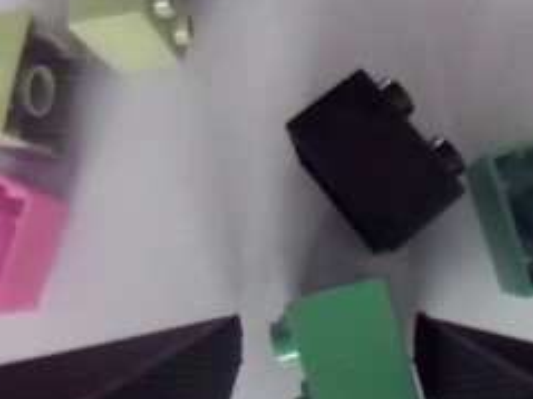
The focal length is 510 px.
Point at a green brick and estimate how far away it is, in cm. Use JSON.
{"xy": [337, 335], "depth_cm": 9.0}
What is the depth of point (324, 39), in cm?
13.0
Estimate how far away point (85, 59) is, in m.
0.130
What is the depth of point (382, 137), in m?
0.095
